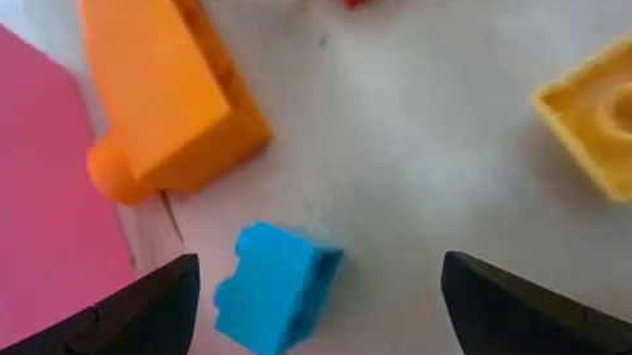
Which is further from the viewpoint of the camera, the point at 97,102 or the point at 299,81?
the point at 97,102

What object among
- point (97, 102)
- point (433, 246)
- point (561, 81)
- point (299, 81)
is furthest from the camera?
point (97, 102)

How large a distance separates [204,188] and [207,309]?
0.044 metres

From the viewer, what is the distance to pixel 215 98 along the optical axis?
0.120 m

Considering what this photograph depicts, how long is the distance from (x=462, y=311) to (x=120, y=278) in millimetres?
115

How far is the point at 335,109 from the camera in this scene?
0.465 feet

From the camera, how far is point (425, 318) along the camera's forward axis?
12.4 cm

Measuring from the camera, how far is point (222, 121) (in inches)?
4.71

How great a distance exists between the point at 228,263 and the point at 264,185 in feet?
0.099

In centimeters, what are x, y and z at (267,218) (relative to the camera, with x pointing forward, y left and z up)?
(14.3, 1.7, -1.4)

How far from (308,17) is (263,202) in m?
0.067

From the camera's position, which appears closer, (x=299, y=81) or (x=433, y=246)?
(x=433, y=246)

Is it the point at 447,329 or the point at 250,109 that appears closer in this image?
the point at 447,329

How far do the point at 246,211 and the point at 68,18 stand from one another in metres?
0.128

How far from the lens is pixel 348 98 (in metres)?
0.141

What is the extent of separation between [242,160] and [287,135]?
19 millimetres

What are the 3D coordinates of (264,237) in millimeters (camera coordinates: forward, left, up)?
(109, 14, -16)

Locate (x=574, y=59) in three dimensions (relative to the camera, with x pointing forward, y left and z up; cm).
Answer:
(12.4, -7.3, 3.3)

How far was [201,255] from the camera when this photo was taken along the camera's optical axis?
0.147 m

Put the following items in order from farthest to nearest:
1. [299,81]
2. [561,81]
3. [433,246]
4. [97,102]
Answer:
[97,102] → [299,81] → [433,246] → [561,81]

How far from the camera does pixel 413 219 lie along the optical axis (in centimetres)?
13.0

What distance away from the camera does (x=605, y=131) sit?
0.100 meters

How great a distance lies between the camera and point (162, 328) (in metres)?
0.078
